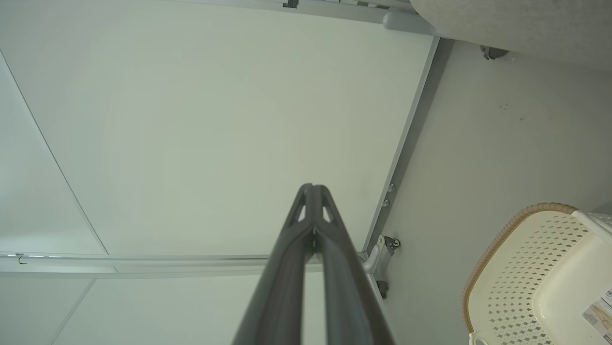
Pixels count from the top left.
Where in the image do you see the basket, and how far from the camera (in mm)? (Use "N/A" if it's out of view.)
(538, 269), 395mm
